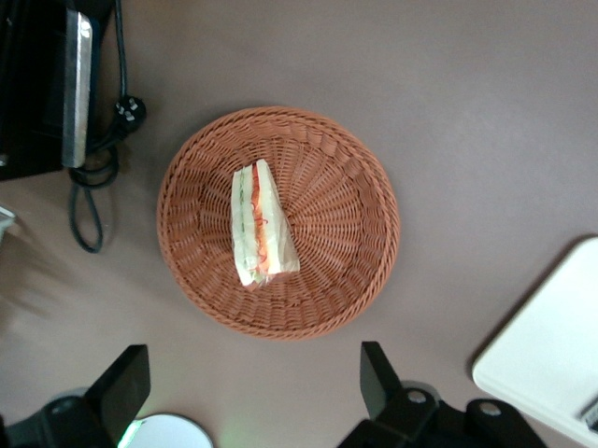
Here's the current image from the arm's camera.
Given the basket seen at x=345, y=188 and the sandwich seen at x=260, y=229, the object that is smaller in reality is the sandwich.
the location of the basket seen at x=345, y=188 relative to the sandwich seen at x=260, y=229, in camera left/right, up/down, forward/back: 9.9 centimeters to the right, 5.1 centimeters up and 6.3 centimeters forward
